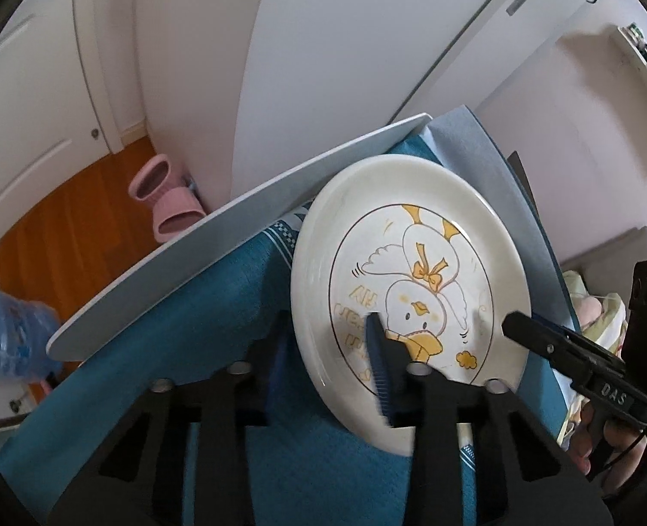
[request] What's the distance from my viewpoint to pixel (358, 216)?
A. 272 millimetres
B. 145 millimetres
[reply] B
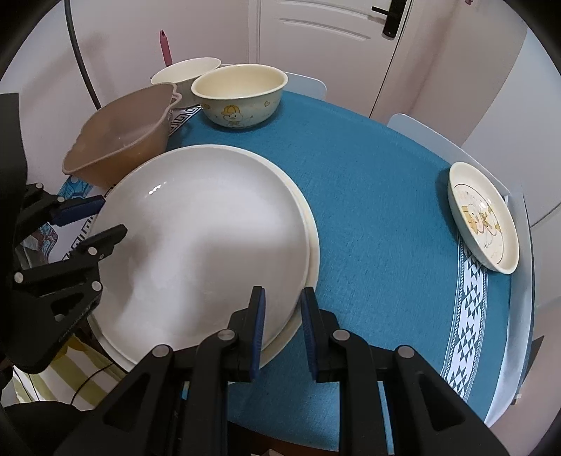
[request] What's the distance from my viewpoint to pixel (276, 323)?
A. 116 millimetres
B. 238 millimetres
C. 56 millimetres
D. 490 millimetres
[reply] A
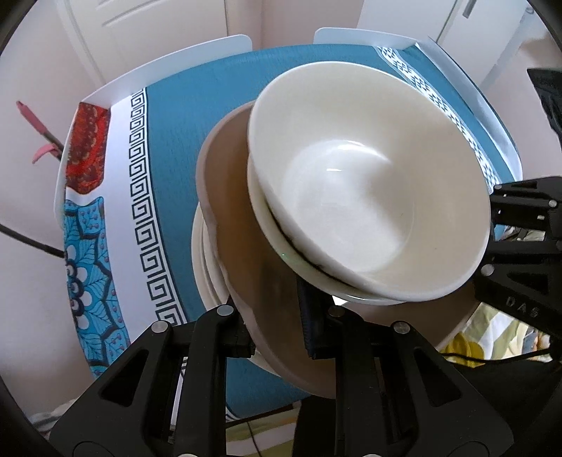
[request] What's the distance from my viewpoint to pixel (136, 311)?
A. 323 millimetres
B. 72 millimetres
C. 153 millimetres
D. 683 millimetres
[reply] C
